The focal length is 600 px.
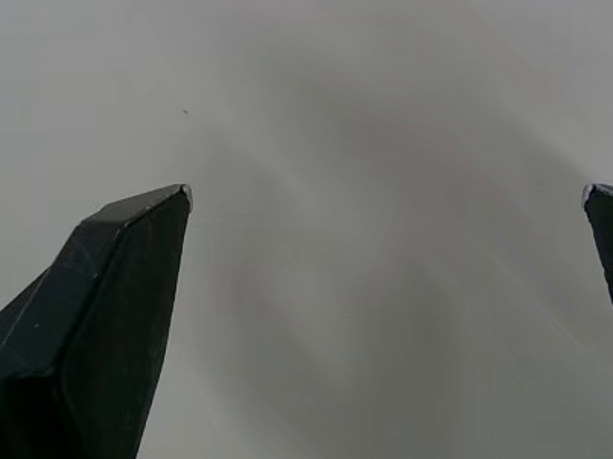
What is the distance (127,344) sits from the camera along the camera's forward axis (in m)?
0.075

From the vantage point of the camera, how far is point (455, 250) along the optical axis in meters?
0.128

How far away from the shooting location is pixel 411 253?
132 millimetres

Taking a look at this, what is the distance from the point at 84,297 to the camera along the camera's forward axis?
0.067 m

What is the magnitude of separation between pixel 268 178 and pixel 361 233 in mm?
28

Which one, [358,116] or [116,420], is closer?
[116,420]

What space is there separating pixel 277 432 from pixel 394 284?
3.9 centimetres

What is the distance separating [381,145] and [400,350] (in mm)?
47

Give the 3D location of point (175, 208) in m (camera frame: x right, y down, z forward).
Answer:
(-0.021, -0.003, 0.097)

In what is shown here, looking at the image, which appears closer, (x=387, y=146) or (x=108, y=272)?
(x=108, y=272)

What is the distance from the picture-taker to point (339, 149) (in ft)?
0.471

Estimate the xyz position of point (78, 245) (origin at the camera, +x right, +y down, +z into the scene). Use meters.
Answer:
(-0.027, 0.002, 0.073)

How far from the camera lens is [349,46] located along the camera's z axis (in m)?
0.149

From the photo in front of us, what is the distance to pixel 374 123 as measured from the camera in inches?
5.60

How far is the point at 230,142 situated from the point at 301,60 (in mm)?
28

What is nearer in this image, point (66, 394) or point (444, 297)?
point (66, 394)

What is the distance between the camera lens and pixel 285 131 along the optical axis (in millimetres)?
149

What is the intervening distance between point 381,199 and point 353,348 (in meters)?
0.034

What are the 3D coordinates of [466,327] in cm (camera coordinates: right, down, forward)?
(3.2, 2.0, 12.2)

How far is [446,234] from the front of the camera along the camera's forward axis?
130 mm

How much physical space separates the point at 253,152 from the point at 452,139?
49 millimetres
